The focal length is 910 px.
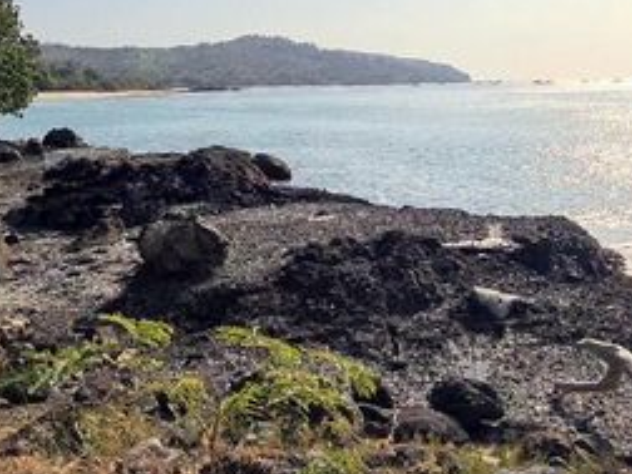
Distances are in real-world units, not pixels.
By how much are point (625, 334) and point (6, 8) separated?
57.3ft

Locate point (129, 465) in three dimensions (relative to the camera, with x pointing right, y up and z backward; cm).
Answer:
(-107, -131, -531)

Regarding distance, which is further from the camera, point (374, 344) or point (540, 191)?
point (540, 191)

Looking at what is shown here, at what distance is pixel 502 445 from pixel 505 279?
5.76 metres

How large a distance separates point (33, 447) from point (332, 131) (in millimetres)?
49234

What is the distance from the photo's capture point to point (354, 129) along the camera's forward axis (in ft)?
187

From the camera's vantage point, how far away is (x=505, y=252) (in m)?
14.4

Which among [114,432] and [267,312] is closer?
[114,432]

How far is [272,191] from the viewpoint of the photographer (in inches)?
769

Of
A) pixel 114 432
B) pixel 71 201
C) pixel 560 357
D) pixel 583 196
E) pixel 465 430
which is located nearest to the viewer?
pixel 114 432

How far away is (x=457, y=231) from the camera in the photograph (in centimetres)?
1578

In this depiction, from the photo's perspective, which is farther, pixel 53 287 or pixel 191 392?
pixel 53 287

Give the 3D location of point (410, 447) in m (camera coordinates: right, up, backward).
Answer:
(0.70, -1.55, -6.66)

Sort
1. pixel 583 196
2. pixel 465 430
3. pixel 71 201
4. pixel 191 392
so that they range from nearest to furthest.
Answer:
pixel 191 392 < pixel 465 430 < pixel 71 201 < pixel 583 196

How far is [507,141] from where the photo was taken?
161 feet

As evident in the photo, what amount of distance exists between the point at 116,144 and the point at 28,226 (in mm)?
22613

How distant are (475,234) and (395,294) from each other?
13.7ft

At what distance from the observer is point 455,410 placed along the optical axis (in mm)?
8336

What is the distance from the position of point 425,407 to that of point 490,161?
30.0 metres

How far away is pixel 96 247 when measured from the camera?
1447 centimetres

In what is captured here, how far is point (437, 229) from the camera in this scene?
52.1 ft

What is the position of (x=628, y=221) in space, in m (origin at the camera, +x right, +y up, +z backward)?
(8.02, 0.39, -22.88)

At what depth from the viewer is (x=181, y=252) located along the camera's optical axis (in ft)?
40.1
